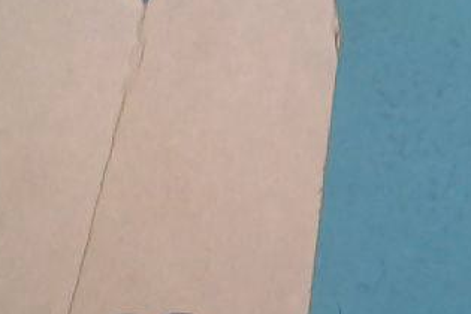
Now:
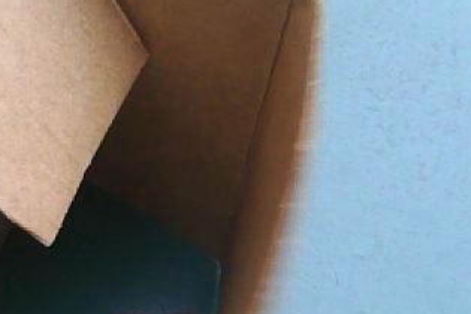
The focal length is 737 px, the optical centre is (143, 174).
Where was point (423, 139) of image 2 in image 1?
[437, 152]
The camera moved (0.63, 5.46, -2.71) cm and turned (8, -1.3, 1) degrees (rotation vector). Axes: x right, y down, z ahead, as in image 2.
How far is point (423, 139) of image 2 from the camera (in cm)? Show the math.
Same point in image 1: (437, 152)
Lens distortion: small
With the camera's turn undone = (437, 152) rotated by (-8, 1.3, -1) degrees = (459, 250)
Parallax in y = 250 - 139 = 111 px
Pixels from centre = 250 - 174 = 76 px
Depth = (focal length * move down - pixels from centre * move ahead) / parallax = (737 * 5.46 - 76 * (-2.71)) / 111 = (4024.02 - (-205.96)) / 111 = 4229.98 / 111 = 38.1 cm
